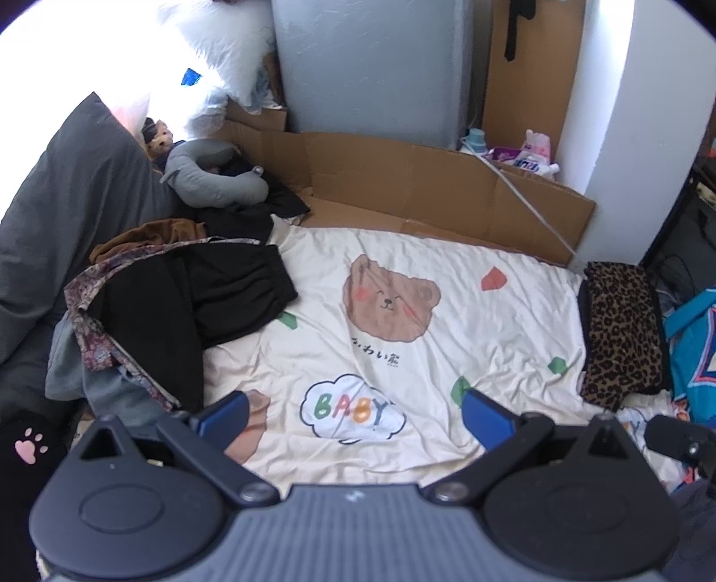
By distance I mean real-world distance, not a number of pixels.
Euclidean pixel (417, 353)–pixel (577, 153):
0.63 meters
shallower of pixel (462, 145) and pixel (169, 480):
Pixel (169, 480)
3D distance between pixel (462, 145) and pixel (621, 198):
0.42 meters
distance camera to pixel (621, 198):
0.52 meters
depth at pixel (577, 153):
0.60 meters
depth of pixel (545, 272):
0.68 meters
